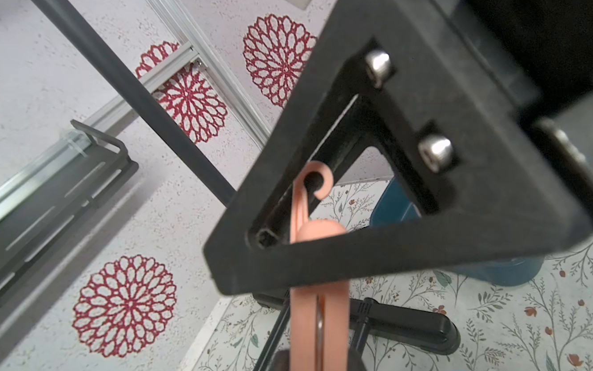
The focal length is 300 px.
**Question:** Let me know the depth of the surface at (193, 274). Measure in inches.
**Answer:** ~25.2 in

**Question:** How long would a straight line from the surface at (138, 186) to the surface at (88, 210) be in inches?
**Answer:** ~5.6 in

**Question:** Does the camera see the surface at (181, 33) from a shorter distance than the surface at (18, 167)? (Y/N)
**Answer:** N

